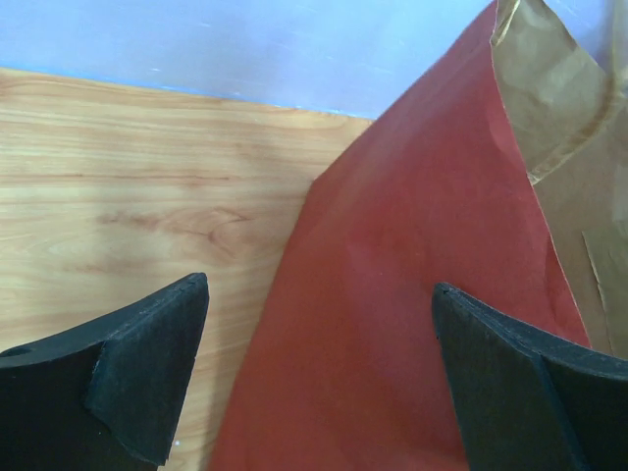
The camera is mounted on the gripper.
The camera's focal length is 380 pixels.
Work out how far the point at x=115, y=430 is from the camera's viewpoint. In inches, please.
3.3 inches

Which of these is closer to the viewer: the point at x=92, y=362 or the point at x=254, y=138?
the point at x=92, y=362

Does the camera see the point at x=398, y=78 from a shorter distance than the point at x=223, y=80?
no

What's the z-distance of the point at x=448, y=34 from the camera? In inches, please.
16.4 inches

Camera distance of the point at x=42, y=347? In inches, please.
3.0 inches

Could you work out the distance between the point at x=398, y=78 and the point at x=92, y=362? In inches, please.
18.7 inches

